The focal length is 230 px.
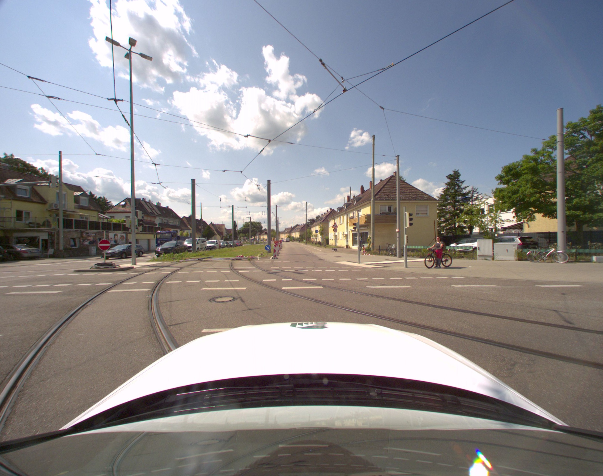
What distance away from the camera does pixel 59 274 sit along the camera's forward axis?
422 inches

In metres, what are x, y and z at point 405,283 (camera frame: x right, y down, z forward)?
(3.47, 1.62, 7.87)

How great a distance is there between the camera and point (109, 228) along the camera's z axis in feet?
102

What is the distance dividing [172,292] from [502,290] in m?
9.75

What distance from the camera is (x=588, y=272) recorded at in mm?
10061

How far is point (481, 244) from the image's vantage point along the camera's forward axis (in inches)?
603

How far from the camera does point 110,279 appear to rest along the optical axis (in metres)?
9.37

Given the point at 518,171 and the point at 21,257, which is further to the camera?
the point at 21,257

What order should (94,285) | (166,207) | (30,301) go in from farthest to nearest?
(166,207) > (94,285) > (30,301)

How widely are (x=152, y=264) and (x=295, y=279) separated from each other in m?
12.2

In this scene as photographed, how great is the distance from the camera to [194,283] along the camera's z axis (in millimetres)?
8162

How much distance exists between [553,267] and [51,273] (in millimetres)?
24849

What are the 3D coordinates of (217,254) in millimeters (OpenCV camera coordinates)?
(-10252, 2069, 26207)

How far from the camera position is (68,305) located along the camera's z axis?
213 inches

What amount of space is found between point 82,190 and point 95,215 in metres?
4.59

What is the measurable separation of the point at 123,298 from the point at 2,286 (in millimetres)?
6091

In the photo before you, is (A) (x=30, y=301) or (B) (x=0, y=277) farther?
(B) (x=0, y=277)

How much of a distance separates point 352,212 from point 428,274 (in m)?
25.9

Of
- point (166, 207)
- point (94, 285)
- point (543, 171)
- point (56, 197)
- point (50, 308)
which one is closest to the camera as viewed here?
point (50, 308)

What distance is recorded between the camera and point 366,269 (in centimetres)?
1236

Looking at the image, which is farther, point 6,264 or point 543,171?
point 6,264

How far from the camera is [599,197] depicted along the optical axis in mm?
13947

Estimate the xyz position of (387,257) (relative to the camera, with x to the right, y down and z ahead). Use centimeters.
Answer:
(679, 173, 1870)
